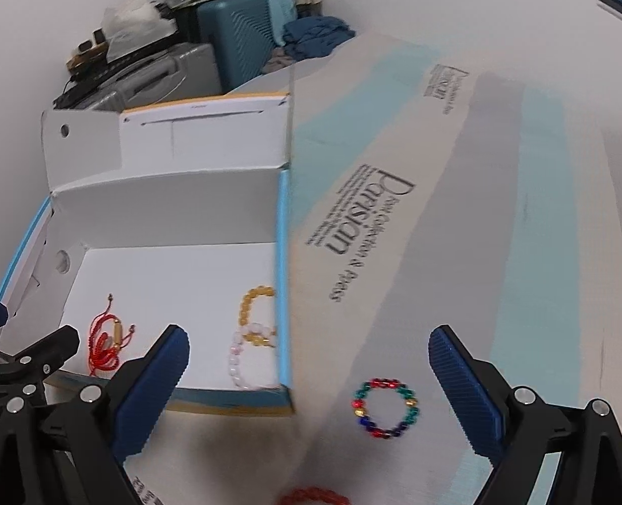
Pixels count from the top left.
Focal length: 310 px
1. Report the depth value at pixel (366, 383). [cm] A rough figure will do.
It's roughly 30 centimeters from the lens.
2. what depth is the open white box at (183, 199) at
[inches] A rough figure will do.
The open white box at (183, 199) sits about 14 inches away.
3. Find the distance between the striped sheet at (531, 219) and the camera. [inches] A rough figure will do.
About 17 inches.
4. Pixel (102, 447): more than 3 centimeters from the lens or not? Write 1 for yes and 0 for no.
1
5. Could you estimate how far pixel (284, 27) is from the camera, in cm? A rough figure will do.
It's about 85 centimeters away.
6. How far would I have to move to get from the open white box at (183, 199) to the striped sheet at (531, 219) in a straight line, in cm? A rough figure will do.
About 55 centimeters.
